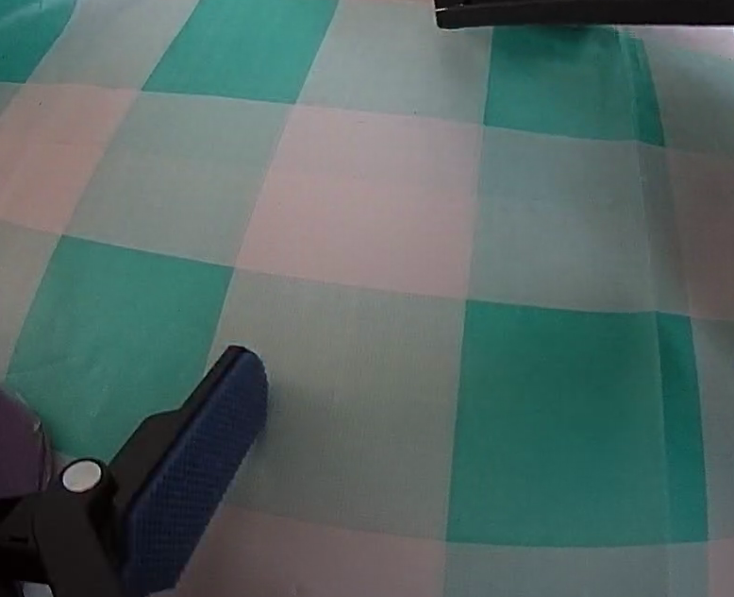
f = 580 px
Roughly how far is pixel (663, 58) from pixel (116, 479) in the actual scene? I need it in cm.
20.4
Pixel (108, 77) closer than pixel (116, 479)?
No.
For this image, determine the depth of pixel (663, 58). I need it in cm.
17.3
Looking at this photo, would you say pixel (422, 4) is nearer to the camera than pixel (575, 103)?
No.
